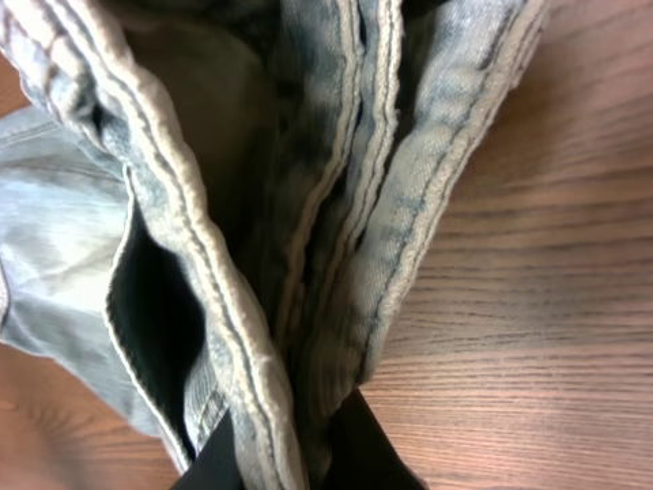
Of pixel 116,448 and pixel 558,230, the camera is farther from pixel 116,448.
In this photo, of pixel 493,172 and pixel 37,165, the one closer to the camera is pixel 493,172.
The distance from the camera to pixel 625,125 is 175 millimeters.
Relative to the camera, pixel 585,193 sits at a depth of 188 millimeters.
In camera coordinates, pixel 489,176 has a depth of 202 millimeters.
